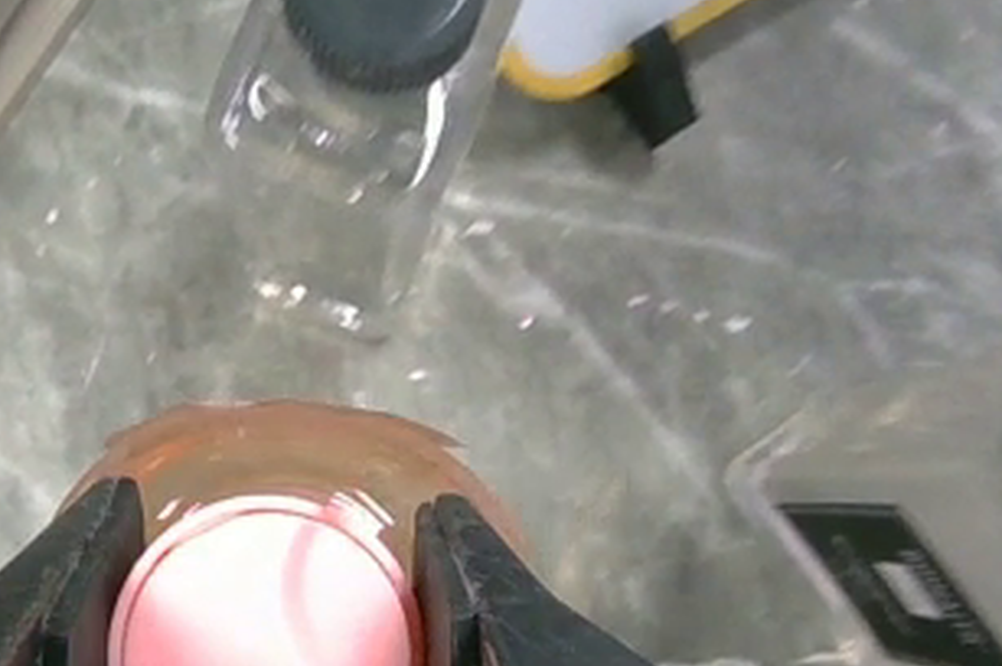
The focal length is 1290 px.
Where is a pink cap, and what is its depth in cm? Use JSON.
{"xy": [266, 618], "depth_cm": 12.2}
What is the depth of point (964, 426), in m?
0.25
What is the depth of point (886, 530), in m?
0.28
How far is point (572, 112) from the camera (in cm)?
39.6
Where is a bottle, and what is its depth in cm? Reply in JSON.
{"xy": [354, 96], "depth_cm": 22.5}
